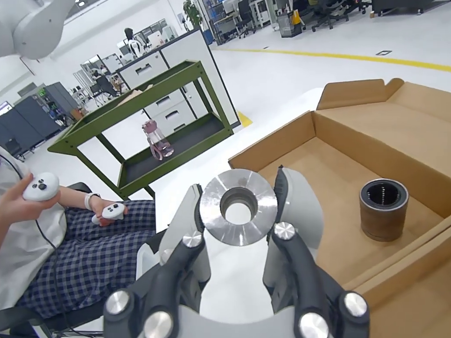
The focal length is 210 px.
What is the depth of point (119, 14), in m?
5.02
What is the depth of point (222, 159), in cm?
58.3
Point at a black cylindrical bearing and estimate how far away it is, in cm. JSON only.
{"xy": [384, 198], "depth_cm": 26.3}
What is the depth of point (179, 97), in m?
1.88
